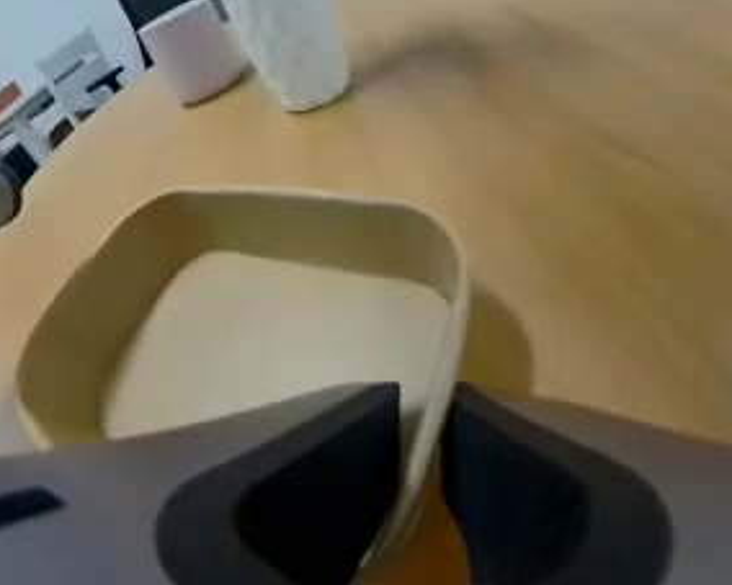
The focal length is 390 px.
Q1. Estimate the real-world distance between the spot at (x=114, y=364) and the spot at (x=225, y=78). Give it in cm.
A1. It comes to 32 centimeters.

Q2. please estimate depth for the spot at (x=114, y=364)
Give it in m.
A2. About 0.18 meters.

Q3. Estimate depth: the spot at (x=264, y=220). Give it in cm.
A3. 16 centimeters, roughly.

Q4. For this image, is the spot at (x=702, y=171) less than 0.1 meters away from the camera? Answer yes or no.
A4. No.

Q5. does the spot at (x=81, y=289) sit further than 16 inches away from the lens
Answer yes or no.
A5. No.

